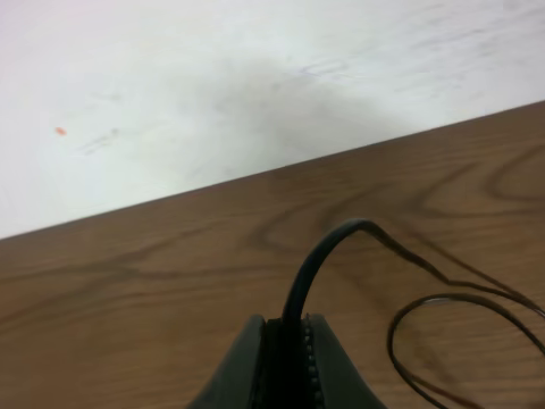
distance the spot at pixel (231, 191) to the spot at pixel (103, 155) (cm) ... 16.7
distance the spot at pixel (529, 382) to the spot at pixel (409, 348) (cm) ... 10.8
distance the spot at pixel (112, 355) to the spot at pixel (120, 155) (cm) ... 24.5
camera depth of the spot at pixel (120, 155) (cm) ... 46.4
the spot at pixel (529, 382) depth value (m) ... 0.327
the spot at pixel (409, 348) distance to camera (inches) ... 14.5
